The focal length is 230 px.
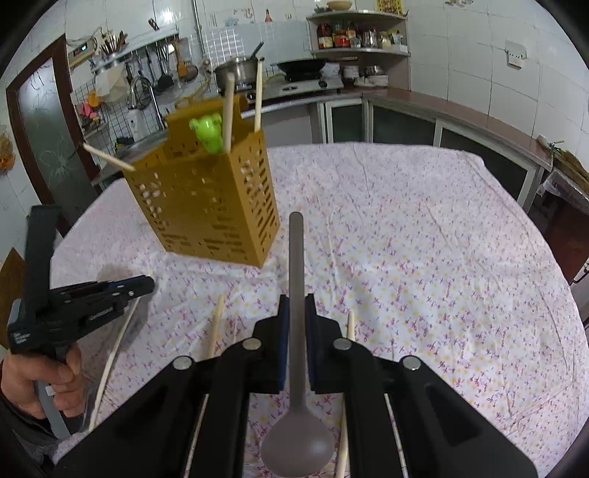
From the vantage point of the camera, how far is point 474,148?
68.9 centimetres

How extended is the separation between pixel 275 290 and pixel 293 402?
0.129 meters

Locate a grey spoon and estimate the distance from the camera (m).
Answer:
(296, 257), 0.143 m

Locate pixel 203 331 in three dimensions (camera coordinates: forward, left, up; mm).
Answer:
(189, 87, -85)

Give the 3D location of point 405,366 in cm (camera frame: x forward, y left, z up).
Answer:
(6.2, -3.7, -4.2)

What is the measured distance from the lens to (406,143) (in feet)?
3.512

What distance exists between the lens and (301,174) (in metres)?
0.376

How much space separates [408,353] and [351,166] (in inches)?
12.64

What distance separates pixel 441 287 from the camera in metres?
0.187

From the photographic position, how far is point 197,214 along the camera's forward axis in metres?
0.209

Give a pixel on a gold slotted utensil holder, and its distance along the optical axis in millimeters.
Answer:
[206,206], 198 millimeters

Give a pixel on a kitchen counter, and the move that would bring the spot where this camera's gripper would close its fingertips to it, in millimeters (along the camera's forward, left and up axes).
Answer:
(441, 110), offset (632, -686, 653)

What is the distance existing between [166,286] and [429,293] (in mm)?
283

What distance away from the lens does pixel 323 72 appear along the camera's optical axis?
1203mm

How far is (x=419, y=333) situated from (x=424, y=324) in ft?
0.034

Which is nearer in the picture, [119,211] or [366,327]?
[366,327]

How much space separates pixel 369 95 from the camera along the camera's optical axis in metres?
1.063

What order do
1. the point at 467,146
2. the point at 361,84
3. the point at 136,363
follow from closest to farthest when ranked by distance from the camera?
the point at 136,363 < the point at 467,146 < the point at 361,84

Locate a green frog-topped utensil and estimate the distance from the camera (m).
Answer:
(208, 134), 0.136 m

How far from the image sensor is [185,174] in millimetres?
177
